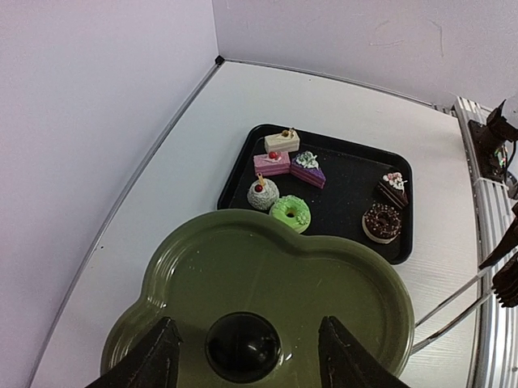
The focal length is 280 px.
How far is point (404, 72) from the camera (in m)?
0.64
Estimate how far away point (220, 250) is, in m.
0.18
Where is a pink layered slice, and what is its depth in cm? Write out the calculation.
Location: (267, 166)
Edge pixels: (254, 166), (290, 161)
Size in the image = sqrt((290 - 254)^2 + (166 - 161)^2) = 36 px
True size ≈ 6.7 cm
Distance = focal length * true size / size in the image = 280 * 6.7 / 36 = 52.1 cm
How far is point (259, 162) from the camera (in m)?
0.50
